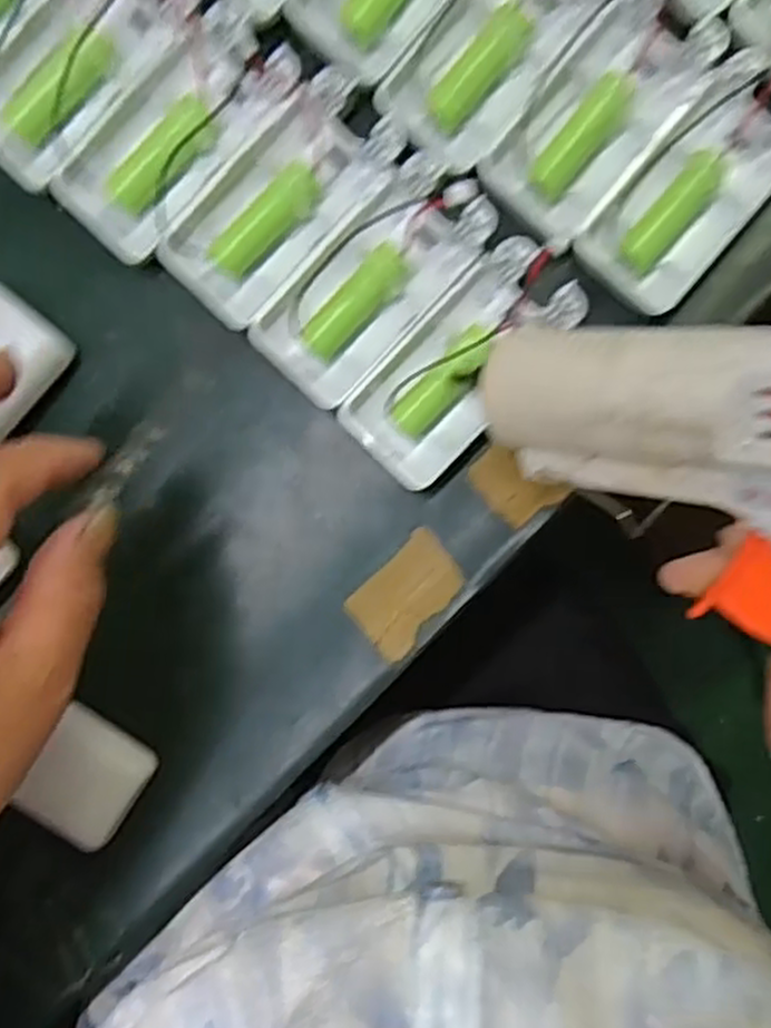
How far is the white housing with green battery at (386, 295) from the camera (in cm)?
32.1
